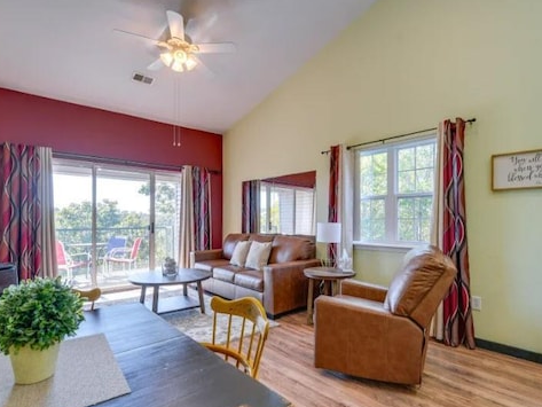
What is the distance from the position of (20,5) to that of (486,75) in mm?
4332

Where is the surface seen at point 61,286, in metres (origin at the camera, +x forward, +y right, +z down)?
(0.94, -0.64, 0.26)

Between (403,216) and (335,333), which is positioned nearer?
(335,333)

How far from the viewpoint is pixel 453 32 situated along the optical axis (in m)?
2.95

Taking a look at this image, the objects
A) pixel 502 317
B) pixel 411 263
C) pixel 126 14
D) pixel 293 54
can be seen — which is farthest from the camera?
pixel 293 54

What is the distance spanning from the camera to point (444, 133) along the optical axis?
2854mm

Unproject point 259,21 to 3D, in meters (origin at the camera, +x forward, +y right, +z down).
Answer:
(3.47, -0.12, -2.01)

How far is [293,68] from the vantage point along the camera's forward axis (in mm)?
4380

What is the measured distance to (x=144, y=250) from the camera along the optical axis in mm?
5100

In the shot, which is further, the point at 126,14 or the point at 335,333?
the point at 126,14

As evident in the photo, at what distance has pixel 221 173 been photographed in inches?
233

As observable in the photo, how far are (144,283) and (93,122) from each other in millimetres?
2754

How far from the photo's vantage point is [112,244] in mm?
4819

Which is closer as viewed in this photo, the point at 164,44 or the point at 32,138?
the point at 164,44

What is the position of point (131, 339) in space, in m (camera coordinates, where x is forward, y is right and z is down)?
(1.20, -0.55, 0.54)

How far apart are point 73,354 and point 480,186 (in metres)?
3.17

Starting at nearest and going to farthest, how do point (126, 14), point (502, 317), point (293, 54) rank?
point (502, 317)
point (126, 14)
point (293, 54)

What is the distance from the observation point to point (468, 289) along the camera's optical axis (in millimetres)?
2677

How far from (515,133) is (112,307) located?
3270mm

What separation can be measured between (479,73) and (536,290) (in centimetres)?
195

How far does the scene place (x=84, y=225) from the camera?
181 inches

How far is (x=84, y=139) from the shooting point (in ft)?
14.9

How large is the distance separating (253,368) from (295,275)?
256cm
